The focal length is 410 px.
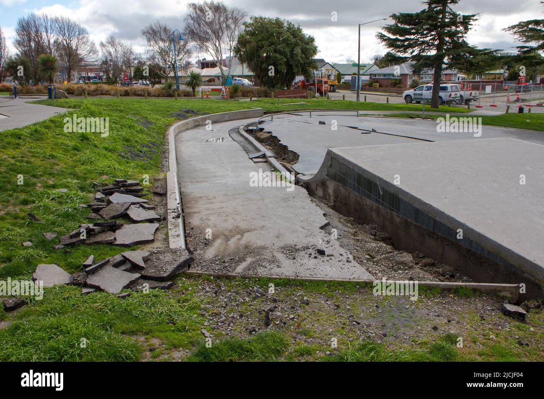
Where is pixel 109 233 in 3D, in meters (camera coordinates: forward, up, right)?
(6.07, -0.50, -2.40)

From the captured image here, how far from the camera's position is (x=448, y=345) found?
3477 millimetres

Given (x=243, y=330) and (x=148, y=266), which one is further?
(x=148, y=266)

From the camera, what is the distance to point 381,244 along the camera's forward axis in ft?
21.5

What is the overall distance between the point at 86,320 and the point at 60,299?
0.67 m

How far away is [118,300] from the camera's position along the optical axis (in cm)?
424

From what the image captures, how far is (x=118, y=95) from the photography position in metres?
35.3

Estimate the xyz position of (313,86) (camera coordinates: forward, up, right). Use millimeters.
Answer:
(50906, 13971, 5158)

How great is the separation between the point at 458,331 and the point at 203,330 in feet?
7.75

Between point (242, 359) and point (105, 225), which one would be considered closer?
point (242, 359)

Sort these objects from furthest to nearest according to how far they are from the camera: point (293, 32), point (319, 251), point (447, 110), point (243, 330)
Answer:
point (293, 32), point (447, 110), point (319, 251), point (243, 330)

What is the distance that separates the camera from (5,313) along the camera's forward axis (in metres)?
3.98

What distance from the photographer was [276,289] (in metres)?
4.76

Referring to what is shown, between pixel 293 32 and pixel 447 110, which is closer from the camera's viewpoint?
pixel 447 110

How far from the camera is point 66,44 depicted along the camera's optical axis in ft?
207

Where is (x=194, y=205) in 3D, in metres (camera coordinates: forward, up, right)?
(8.62, -0.14, -1.62)

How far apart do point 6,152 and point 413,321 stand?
8628 millimetres

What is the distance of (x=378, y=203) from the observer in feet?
23.9

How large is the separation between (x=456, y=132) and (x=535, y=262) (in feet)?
50.3

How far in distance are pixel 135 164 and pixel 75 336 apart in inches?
312

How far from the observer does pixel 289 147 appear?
14805mm

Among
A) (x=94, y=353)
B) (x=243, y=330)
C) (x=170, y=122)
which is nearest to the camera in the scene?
(x=94, y=353)

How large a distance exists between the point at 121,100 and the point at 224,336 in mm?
25273
